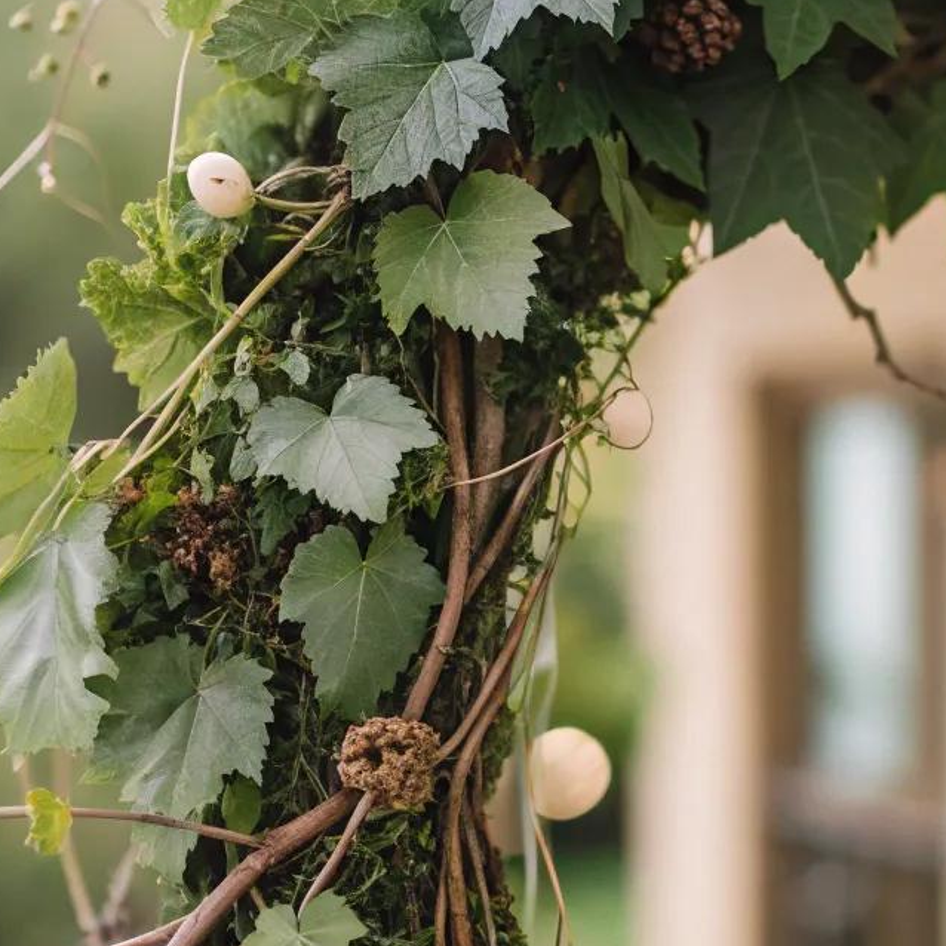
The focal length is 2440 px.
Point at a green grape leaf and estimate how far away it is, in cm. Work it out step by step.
Location: (48, 636)
Opposite edges: (27, 749), (76, 506)
Span in the image = sqrt((76 - 27)^2 + (749 - 506)^2) = 248 px
Actual span: about 7.0 cm
Distance from the camera = focal length * actual span / span in the image = 2440 * 7.0 / 248 = 68.9 cm
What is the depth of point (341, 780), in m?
0.693
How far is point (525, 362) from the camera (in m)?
0.735
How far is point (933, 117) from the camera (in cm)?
82.7
